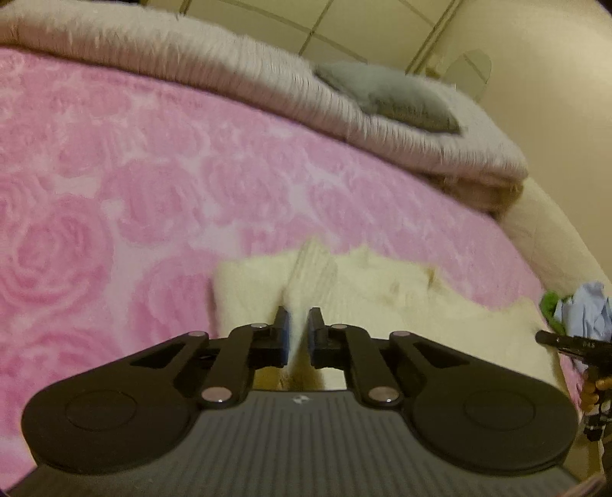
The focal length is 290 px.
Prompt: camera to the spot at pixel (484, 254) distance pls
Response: ~65.9 centimeters

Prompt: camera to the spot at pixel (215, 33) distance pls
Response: ~58.7 centimeters

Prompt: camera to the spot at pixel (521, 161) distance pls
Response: ~84.0 centimeters

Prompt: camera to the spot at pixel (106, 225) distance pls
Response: ~20.2 centimeters

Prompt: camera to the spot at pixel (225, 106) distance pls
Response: ~49.1 centimeters

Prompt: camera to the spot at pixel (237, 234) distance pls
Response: ~28.0 centimeters

